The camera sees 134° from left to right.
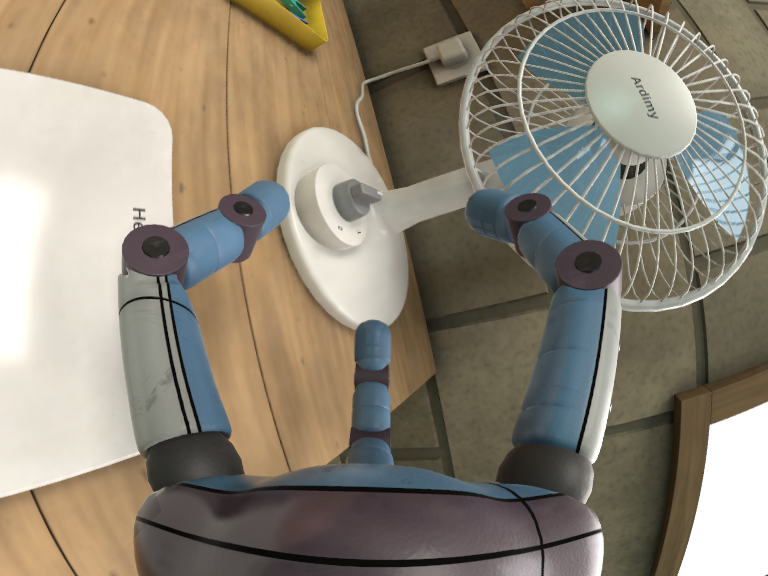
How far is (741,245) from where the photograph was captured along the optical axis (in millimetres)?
253

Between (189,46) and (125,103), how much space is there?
0.104m

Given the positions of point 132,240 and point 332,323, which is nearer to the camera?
point 132,240

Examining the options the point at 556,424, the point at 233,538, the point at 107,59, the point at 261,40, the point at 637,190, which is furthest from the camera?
the point at 261,40

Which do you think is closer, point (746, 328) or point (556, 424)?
point (556, 424)

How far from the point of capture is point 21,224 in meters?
0.067

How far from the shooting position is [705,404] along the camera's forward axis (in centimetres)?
25.8

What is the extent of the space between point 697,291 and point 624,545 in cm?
48.2

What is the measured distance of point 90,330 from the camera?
0.090 metres

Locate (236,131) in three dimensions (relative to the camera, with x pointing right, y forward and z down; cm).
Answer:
(-10.8, 20.6, -11.5)

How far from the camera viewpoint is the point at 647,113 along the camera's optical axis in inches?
5.25

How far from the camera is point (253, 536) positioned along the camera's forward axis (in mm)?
24

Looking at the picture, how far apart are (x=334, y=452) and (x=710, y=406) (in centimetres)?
45.9

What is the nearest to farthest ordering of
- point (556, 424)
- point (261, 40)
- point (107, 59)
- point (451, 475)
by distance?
1. point (556, 424)
2. point (107, 59)
3. point (261, 40)
4. point (451, 475)

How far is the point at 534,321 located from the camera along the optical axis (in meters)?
0.395

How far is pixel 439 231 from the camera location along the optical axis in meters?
0.448

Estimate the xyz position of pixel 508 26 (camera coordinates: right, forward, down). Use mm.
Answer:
(105, 202, -220)

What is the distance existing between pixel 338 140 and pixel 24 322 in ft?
0.969

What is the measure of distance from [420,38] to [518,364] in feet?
1.753

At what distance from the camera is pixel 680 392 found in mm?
297

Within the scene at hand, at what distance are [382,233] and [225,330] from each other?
0.549 feet

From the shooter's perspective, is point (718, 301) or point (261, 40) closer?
point (261, 40)

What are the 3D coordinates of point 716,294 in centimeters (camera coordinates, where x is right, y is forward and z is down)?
(43.6, 27.4, 0.9)
